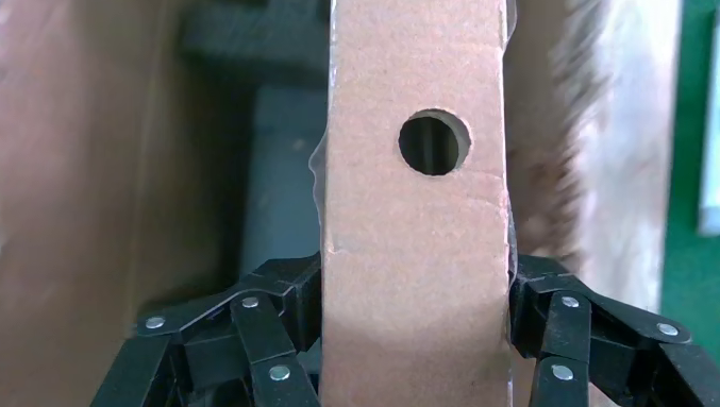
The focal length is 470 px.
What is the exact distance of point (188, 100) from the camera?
1.431 feet

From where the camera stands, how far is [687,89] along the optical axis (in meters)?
0.965

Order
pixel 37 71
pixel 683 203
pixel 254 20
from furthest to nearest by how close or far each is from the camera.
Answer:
pixel 683 203 → pixel 254 20 → pixel 37 71

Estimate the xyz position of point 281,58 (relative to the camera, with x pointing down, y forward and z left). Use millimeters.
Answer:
(-120, 397, 65)

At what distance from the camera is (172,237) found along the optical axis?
42.4 centimetres

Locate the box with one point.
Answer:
[418,252]

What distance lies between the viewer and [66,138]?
1.016 feet

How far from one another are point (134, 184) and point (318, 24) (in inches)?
7.75

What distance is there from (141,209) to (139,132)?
2.42 inches

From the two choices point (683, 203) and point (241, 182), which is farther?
point (683, 203)

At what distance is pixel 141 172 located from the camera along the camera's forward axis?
0.381 meters

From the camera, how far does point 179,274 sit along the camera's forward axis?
434 millimetres

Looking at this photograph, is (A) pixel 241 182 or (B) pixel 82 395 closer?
(B) pixel 82 395

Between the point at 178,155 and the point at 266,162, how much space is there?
0.286 ft

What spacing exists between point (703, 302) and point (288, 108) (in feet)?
3.310

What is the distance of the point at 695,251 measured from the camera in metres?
0.965

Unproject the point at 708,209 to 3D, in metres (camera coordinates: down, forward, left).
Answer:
(0.013, 0.963, -0.762)

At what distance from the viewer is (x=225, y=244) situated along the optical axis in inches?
19.02
